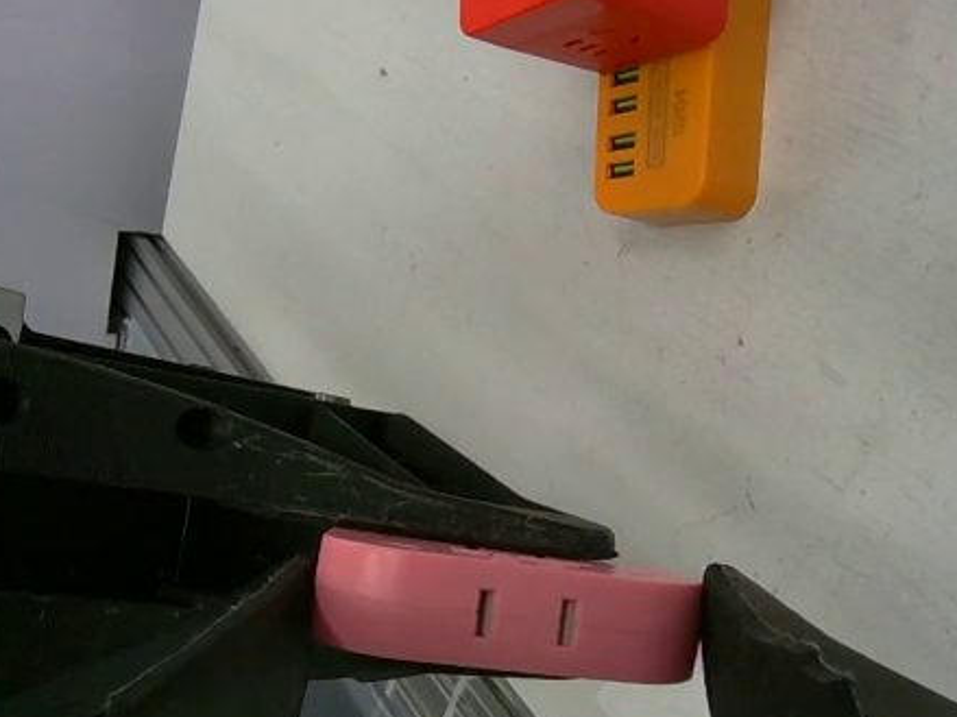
1. If the arm drove the camera straight at either of the pink adapter or the red plug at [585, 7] at the same speed, which would leave less time to stop before impact?
the pink adapter
2. Imagine showing someone this image flipped left-to-right; which object would they see farther left, the red plug or the pink adapter?
the red plug
3. Suppose the pink adapter stays put and the red plug gets nudged away from it. Seen from the camera, does the red plug slide left or right?
right
4. In a depth map from this camera where larger values mean farther, would the red plug have a larger value than the pink adapter?
yes
5. If the orange power strip slid straight toward the gripper, which way would it move across this image, left or right?
left
